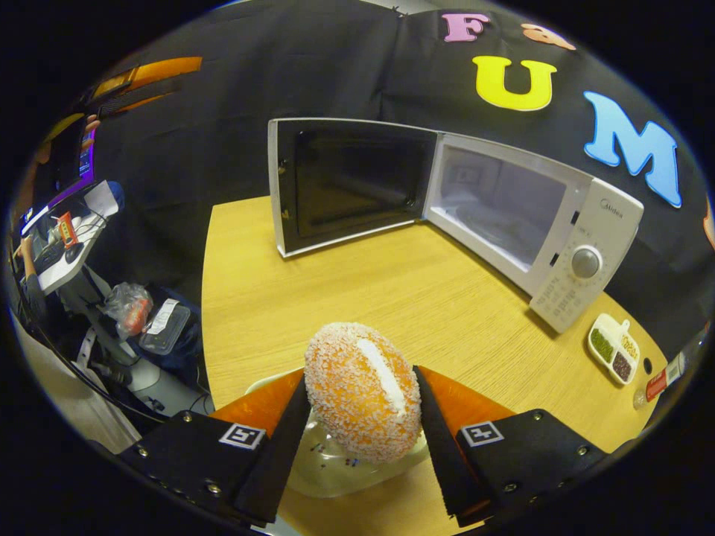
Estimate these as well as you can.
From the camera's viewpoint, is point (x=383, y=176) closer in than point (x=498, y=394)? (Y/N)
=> N
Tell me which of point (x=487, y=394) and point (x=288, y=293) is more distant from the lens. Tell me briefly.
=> Point (x=288, y=293), I'd say.
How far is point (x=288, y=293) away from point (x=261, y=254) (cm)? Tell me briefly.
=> About 11.7 centimetres.
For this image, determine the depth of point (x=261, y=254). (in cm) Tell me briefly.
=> Close to 37.4 centimetres.
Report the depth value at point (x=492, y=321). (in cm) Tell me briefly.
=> I'd estimate 27.7 centimetres.
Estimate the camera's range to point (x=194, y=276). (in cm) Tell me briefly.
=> 101.4 centimetres.
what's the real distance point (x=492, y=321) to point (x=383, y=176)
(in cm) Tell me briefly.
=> It's about 31.8 centimetres.
